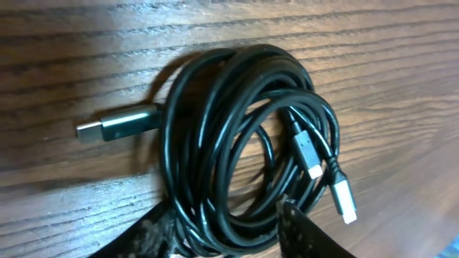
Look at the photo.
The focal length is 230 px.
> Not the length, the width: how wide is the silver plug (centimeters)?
1.1
